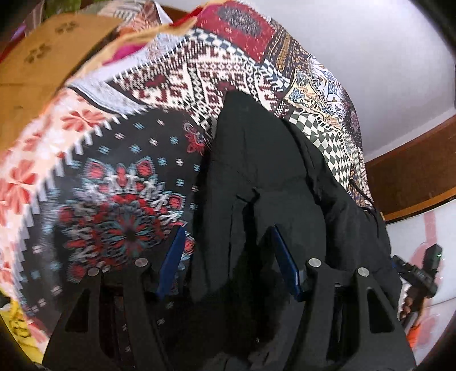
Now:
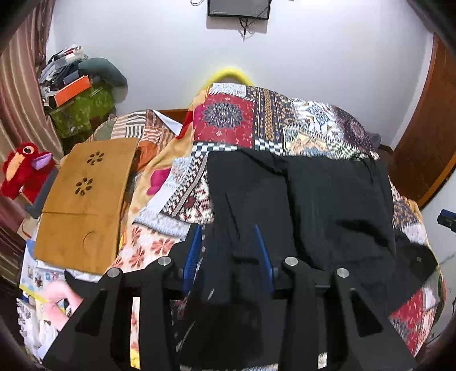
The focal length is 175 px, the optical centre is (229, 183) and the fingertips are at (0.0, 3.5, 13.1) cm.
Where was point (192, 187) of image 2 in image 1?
[166, 69]
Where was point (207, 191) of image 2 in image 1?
[185, 78]
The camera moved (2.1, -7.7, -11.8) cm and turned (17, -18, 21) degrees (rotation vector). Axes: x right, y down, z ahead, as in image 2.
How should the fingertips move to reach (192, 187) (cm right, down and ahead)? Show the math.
Match in image 1: (166, 69)
Lens distortion: too large to triangulate
Depth by eye ≈ 38.2 cm
Right of the camera = (x - centre x) * depth / focal length = (192 - 229) * 38.2 / 175 = -8.1 cm
Down from the camera = (y - centre y) * depth / focal length = (187 - 183) * 38.2 / 175 = 0.9 cm
Offset = (right, down, depth) - fingertips = (-8.1, 0.9, 38.2) - (0.0, 3.5, 13.1) = (-8.1, -2.6, 25.1) cm
Would the fingertips close on that exact spot? no
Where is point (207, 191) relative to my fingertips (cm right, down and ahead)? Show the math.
Match in image 1: (185, 78)
Lens distortion: too large to triangulate
Depth by eye ≈ 37.5 cm
Right of the camera = (x - centre x) * depth / focal length = (207 - 229) * 37.5 / 175 = -4.7 cm
Down from the camera = (y - centre y) * depth / focal length = (191 - 183) * 37.5 / 175 = 1.7 cm
Offset = (right, down, depth) - fingertips = (-4.7, 1.7, 37.5) - (0.0, 3.5, 13.1) = (-4.7, -1.8, 24.4) cm
Would the fingertips close on that exact spot? no
